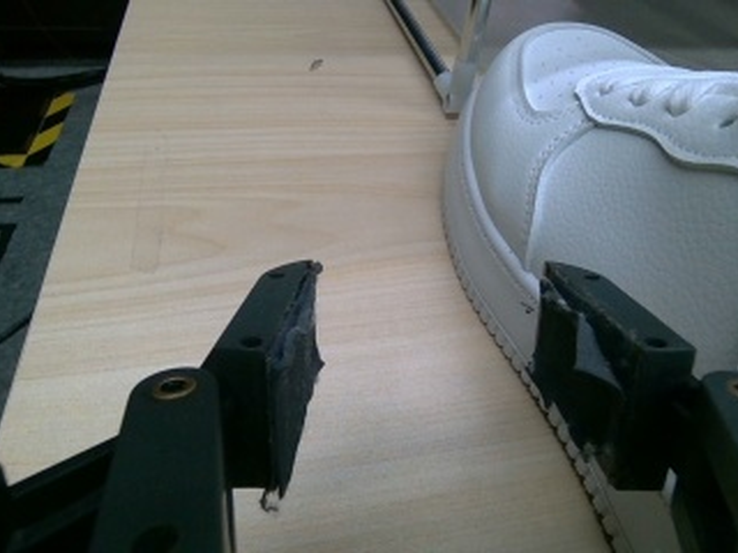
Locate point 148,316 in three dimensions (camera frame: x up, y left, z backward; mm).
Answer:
(-13, 71, -163)

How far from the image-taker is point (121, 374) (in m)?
0.149

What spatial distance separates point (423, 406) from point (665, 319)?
7.2 centimetres

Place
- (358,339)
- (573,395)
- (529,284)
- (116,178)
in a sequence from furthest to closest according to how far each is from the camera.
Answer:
1. (116,178)
2. (358,339)
3. (529,284)
4. (573,395)

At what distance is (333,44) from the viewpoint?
309mm

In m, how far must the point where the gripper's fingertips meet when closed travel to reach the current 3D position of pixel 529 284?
0.044

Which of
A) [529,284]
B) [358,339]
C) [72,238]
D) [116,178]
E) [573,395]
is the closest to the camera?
[573,395]

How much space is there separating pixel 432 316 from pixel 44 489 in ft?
0.416

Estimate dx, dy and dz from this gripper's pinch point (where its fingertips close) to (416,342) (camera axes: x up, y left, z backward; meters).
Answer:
(-0.015, -0.002, -0.053)

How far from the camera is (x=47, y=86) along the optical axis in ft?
4.161

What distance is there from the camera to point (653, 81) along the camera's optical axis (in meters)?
0.136

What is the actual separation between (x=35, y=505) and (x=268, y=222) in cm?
14.4

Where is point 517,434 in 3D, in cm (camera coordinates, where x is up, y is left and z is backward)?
(-4.6, -4.4, -14.5)

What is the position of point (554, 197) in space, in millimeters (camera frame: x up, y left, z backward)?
(23, -54, -142)

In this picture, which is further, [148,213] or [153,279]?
[148,213]

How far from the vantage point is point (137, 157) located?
219 millimetres

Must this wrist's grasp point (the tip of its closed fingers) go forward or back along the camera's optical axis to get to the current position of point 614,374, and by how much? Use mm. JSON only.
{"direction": "back", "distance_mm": 38}

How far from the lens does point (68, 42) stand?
1248 millimetres

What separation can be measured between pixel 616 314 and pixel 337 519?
0.286 feet

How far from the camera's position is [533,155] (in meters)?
0.153

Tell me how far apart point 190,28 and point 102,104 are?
0.317 feet

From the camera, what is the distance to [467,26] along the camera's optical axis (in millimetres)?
232

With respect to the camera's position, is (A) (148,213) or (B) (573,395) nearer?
(B) (573,395)

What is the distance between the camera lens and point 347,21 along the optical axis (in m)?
0.335

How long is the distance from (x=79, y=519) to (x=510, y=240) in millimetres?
129

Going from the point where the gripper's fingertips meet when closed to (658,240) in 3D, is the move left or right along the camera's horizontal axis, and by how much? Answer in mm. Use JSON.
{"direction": "right", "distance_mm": 52}

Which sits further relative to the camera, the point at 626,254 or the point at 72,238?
the point at 72,238
